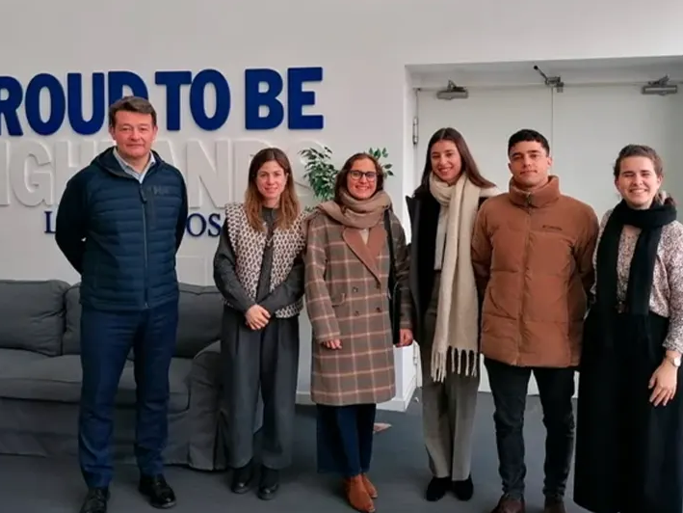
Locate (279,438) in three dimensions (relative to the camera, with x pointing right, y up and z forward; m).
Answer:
(-0.26, -0.76, 3.27)

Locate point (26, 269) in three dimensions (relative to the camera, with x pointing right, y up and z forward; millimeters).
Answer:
(-2000, -82, 4947)

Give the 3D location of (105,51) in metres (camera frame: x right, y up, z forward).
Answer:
(-1.43, 1.24, 4.70)

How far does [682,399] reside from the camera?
2554 mm

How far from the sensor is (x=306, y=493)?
332 centimetres

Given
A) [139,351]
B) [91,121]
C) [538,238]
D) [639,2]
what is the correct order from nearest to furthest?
[538,238]
[139,351]
[639,2]
[91,121]

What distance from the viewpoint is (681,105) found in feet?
14.3

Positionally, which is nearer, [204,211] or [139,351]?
[139,351]

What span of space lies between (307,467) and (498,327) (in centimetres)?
132

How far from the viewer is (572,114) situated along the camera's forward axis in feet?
14.7

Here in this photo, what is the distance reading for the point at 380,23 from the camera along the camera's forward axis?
436cm

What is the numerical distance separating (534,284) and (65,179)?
325 centimetres

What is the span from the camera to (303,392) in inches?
185

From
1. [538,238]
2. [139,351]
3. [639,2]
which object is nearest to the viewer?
[538,238]

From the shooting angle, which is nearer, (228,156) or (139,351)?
(139,351)

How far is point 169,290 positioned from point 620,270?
174 cm

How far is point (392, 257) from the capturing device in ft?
10.3

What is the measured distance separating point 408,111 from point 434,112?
0.23 meters

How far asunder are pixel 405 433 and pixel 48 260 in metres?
2.50

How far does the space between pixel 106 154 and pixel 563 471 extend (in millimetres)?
2129

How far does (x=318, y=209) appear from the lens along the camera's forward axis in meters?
3.14

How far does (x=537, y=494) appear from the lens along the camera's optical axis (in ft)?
10.7

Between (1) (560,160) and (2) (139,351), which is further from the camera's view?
(1) (560,160)
